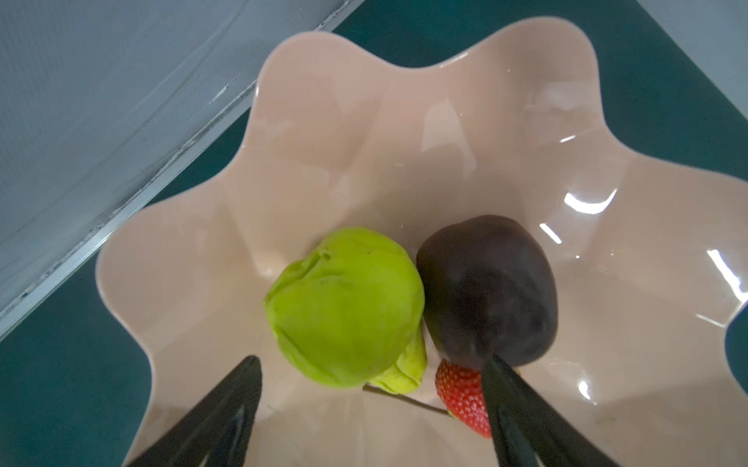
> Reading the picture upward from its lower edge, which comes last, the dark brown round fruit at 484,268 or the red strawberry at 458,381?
the dark brown round fruit
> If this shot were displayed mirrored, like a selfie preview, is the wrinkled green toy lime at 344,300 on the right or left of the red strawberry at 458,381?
right
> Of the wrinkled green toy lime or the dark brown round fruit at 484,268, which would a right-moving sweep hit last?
the dark brown round fruit
